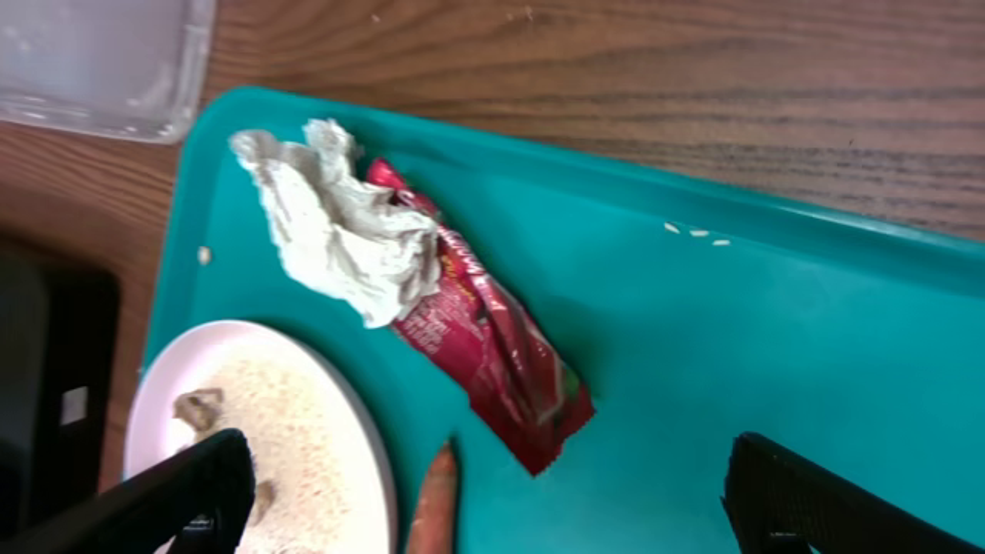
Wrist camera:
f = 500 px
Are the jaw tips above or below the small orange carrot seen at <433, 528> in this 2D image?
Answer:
Above.
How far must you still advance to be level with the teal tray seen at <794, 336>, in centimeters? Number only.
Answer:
8.0
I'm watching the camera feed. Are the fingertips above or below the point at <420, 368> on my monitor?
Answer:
Below.
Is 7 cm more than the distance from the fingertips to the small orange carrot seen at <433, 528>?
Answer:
No.
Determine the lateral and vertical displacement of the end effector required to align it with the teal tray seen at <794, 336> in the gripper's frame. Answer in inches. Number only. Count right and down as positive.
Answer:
(4.3, 0.9)
